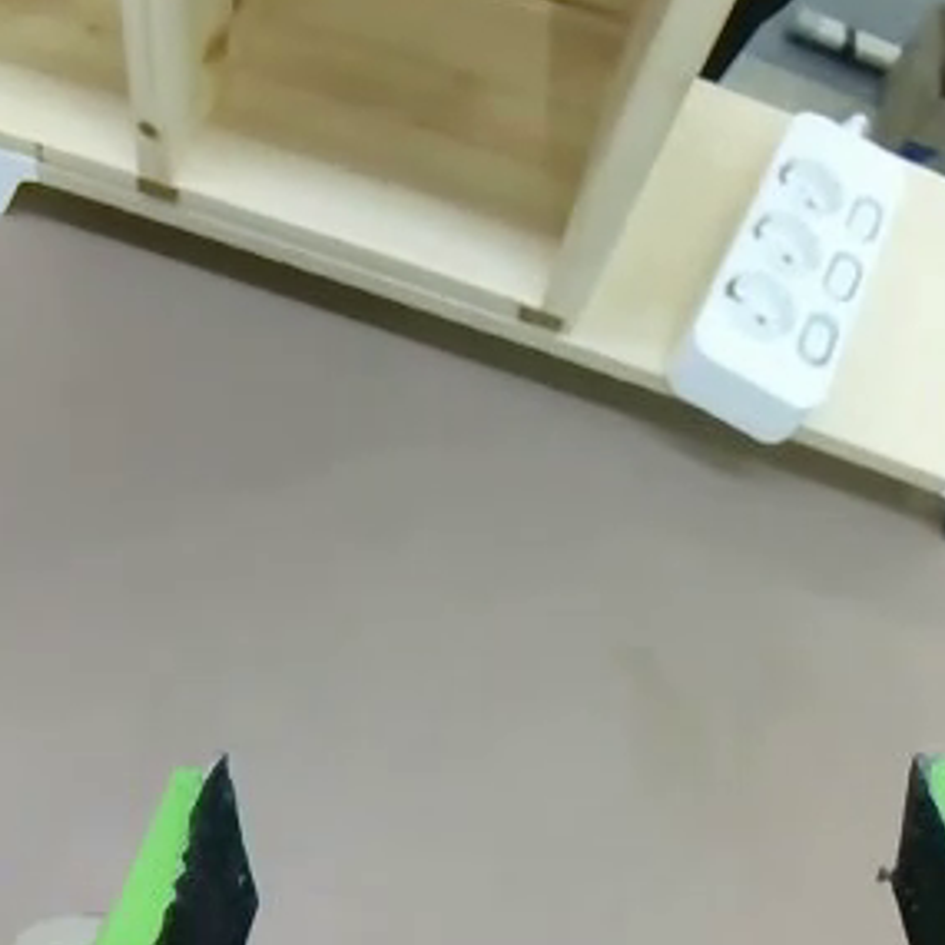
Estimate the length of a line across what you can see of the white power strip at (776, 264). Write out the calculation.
True size ≈ 7.0 cm
Opposite edges: (730, 242), (861, 306)
Size in pixels = √((861 − 730)² + (306 − 242)²) = 146 px
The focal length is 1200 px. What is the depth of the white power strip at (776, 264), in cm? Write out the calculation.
Depth = focal length × true size / size in pixels = 1200 × 7.0 / 146 = 57.5 cm
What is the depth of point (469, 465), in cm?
58.2
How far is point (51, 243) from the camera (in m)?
0.579
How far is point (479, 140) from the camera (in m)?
0.574
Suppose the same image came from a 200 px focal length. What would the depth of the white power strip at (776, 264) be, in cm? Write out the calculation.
Depth = focal length × true size / size in pixels = 200 × 7.0 / 146 = 9.6 cm
